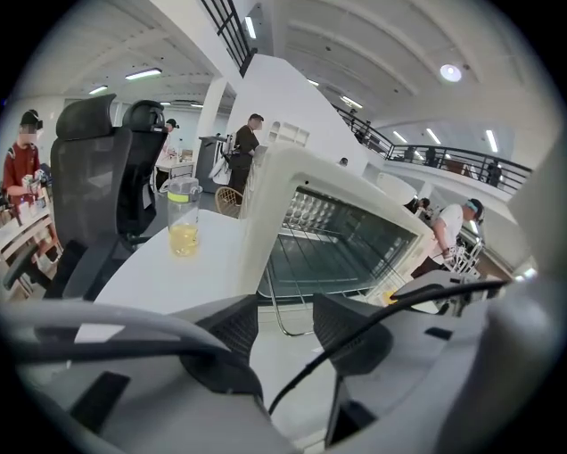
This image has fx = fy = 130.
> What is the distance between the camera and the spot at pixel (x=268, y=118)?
274.6 cm
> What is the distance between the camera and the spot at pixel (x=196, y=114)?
288.3 cm
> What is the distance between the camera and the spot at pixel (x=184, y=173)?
228.2 cm
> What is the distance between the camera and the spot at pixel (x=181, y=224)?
23.8 cm
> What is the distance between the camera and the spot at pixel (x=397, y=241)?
26.9 cm
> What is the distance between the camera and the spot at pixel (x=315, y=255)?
34.6 cm
